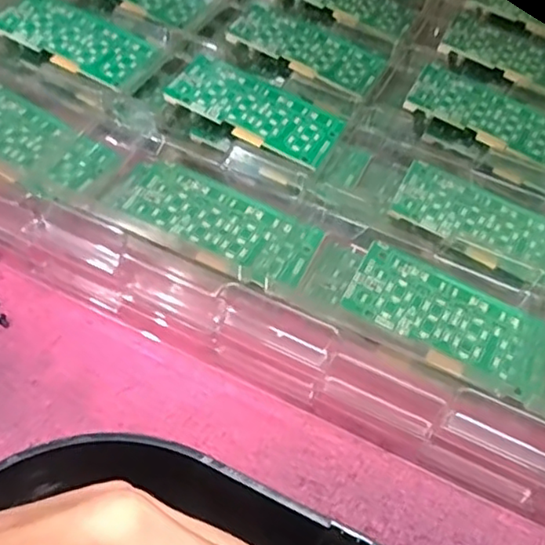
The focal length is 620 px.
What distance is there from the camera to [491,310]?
29.2cm

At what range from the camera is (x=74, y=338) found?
286mm

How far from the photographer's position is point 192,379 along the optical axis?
10.94 inches

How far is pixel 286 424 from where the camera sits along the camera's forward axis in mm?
270

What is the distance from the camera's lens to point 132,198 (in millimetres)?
305

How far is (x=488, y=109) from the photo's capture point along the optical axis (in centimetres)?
36.2

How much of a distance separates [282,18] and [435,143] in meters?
0.126

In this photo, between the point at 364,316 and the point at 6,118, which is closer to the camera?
the point at 364,316

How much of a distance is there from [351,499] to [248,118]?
0.200 metres

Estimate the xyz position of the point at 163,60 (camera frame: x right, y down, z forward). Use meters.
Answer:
(-0.065, -0.126, 0.368)

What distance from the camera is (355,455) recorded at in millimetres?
263

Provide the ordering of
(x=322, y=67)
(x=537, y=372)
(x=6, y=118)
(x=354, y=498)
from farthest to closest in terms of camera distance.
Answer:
1. (x=322, y=67)
2. (x=6, y=118)
3. (x=537, y=372)
4. (x=354, y=498)

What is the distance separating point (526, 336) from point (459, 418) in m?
0.068

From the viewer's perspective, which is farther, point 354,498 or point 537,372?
point 537,372

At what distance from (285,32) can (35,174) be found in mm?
178

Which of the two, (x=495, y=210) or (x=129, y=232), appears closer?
(x=129, y=232)

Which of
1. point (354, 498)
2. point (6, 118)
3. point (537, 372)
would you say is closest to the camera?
point (354, 498)

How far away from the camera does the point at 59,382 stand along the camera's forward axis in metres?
0.273

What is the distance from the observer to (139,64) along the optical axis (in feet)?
1.188

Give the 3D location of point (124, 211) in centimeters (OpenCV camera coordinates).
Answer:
(-7.3, -3.0, 30.2)

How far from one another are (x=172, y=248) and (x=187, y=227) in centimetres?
1.4

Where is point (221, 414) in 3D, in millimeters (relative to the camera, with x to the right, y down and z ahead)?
(-23, 63, 270)

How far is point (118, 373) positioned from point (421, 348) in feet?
0.450
